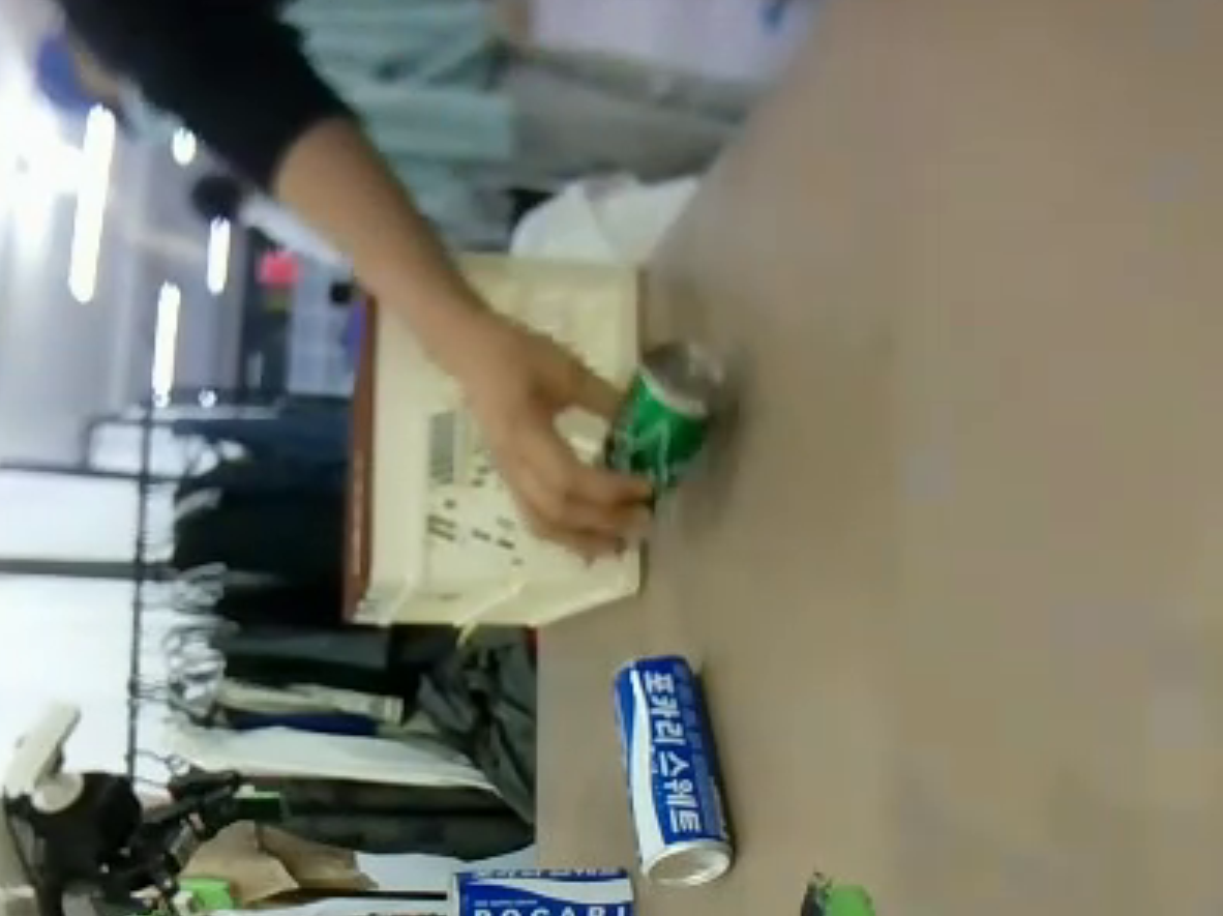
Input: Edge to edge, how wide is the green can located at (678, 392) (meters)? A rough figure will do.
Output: It's about 0.05 meters across.
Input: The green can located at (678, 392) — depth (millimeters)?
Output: It's about 633 millimeters away.
